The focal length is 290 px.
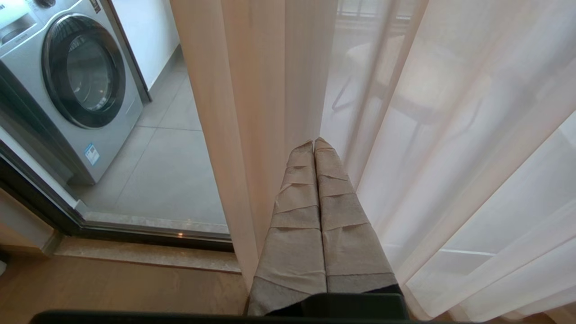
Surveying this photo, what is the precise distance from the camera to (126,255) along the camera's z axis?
3.772 ft

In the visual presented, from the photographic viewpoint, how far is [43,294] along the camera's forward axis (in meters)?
1.060

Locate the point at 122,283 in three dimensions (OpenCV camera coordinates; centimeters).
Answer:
(-63.4, 42.1, 109.3)

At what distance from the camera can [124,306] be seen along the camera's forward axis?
3.417ft

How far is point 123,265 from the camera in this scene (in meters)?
1.132

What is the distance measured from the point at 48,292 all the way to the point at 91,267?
14.7cm

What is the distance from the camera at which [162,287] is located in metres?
1.086

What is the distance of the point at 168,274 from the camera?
111.3 cm

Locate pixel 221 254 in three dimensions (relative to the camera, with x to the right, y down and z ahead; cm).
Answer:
(-27.5, 33.2, 115.6)

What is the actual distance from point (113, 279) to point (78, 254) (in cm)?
19.6

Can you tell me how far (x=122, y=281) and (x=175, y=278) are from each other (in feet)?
0.648

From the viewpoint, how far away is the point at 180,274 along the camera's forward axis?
3.651 feet

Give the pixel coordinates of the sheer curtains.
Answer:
(427, 135)

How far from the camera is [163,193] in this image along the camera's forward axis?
1317 millimetres
